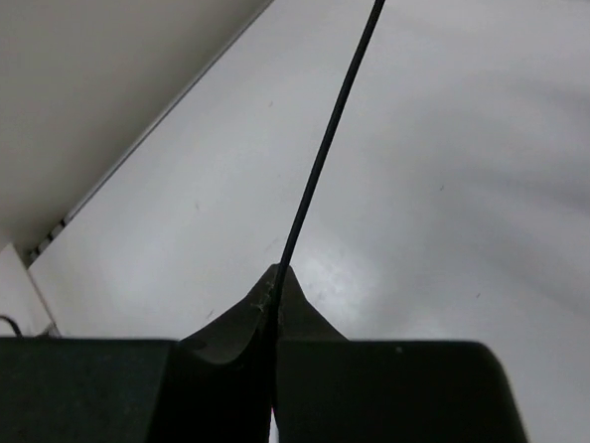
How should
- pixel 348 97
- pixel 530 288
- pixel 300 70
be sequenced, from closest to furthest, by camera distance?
pixel 530 288
pixel 348 97
pixel 300 70

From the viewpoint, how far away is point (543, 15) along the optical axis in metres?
0.439

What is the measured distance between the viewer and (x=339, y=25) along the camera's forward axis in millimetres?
554

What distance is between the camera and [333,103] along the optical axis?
1.631 feet

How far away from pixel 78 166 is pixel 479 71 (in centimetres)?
58.5

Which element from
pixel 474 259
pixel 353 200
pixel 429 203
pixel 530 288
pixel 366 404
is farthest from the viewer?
pixel 353 200

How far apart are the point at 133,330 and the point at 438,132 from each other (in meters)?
0.421

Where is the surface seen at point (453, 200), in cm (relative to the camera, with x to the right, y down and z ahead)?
(15.8, -2.1, 38.8)

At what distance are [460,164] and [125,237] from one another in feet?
1.420

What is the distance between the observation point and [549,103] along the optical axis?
393mm

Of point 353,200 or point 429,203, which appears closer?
point 429,203

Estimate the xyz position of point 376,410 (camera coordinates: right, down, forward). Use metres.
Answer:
(0.006, 0.015, 0.030)

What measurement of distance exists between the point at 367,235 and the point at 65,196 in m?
0.501

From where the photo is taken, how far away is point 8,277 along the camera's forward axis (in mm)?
579

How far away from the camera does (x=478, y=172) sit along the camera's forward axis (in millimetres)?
391

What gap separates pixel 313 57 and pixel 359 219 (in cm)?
26.5

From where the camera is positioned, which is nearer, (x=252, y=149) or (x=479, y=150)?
(x=479, y=150)

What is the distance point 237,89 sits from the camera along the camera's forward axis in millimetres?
576

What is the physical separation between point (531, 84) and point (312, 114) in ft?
0.811

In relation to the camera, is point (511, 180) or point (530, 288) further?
point (511, 180)

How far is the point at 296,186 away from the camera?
18.31 inches

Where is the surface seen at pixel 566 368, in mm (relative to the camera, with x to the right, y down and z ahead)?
(212, 114, 299)

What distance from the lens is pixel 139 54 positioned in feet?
1.926
